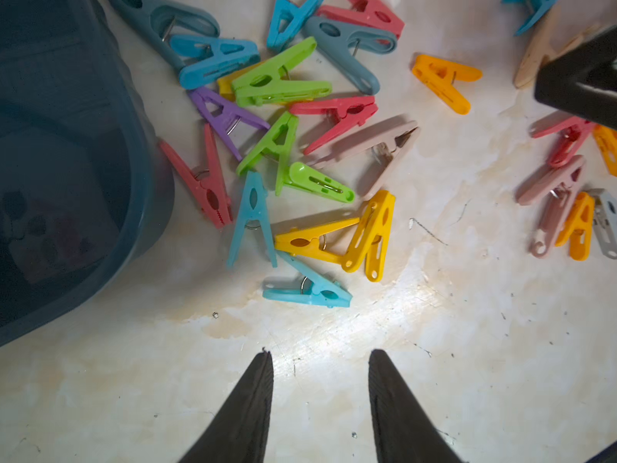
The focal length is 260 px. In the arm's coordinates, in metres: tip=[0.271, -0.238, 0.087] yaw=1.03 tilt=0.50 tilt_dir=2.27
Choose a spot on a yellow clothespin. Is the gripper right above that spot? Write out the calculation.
Yellow clothespin: at (577, 225)
Spot straight below the gripper: (295, 306)
Offset right in the picture ≈ 0.221 m
Offset up in the picture ≈ 0.050 m
Picture right, in the arm's axes = (cos(yaw), sin(yaw)) = (cos(1.03), sin(1.03)) = (0.515, 0.857)
Picture up, in the arm's axes = (-sin(yaw), cos(yaw)) = (-0.857, 0.515)
Move = offset right · picture right + offset up · picture up = 0.221 · (0.515, 0.857) + 0.050 · (-0.857, 0.515) = (0.071, 0.215) m
Target = tip + move = (0.271, -0.238) + (0.071, 0.215) = (0.342, -0.023) m
Distance to move = √(0.071² + 0.215²) = 0.226 m
Lined up (within 0.02 m)? 0.226 ≥ 0.02, so no
